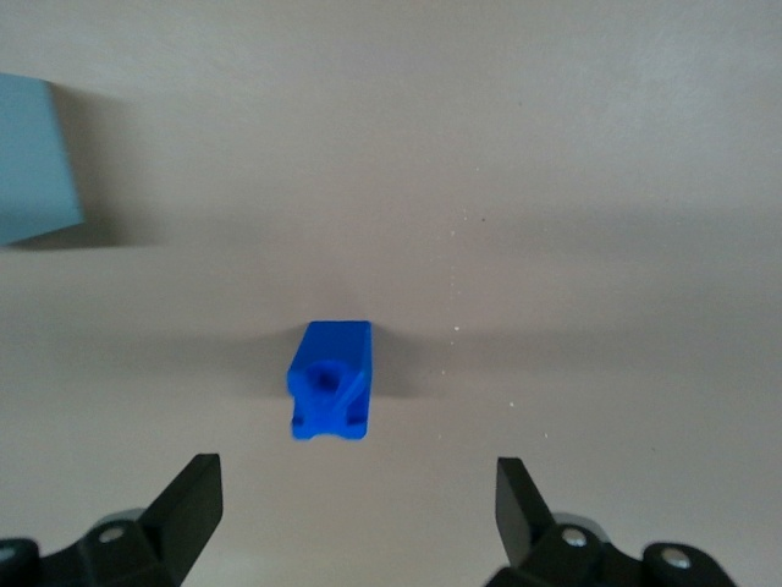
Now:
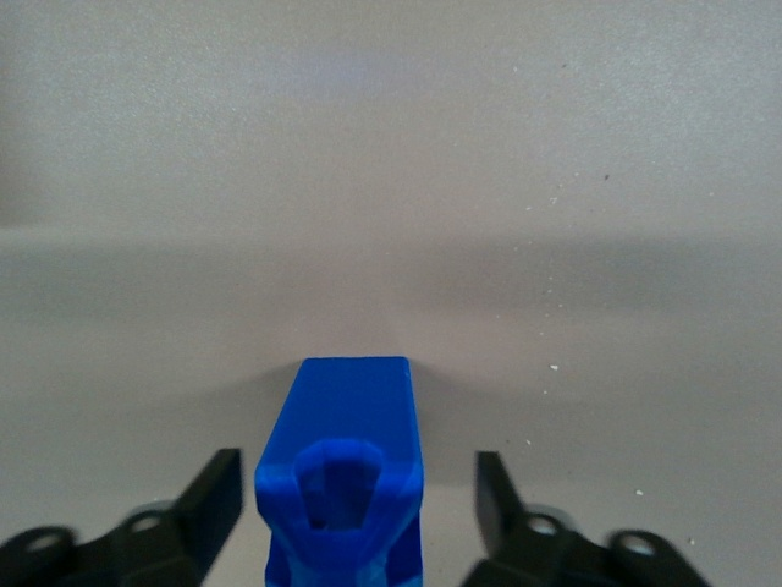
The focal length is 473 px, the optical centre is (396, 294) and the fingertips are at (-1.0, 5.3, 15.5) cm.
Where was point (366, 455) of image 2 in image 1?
[339, 368]
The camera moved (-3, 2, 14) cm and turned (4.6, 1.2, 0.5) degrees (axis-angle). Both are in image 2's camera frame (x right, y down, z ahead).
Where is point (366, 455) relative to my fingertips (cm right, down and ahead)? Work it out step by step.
In image 1: (339, 368)
Lens distortion: small
Corrected for the turn = (339, 368) rotated by (-4.6, -1.2, -0.5) degrees = (329, 408)
Parallax in y = 408 - 455 = -47 px
Pixels from centre = 408 - 294 = 114 px
Depth = (focal length * move down - pixels from centre * move ahead) / parallax = (473 * 2 - 114 * 14) / (-47) = (946 - 1596) / (-47) = -650 / (-47) = 13.8 cm
Right of the camera = (x - centre x) * depth / focal length = (366 - 396) * 13.8 / 473 = -0.9 cm
Down from the camera = (y - centre y) * depth / focal length = (455 - 294) * 13.8 / 473 = 4.7 cm
From the fingertips = (right, down, depth) - fingertips = (-0.9, 4.7, 13.8) - (-1.0, 5.3, 15.5) = (0.1, -0.6, -1.7) cm
Between the fingers? yes
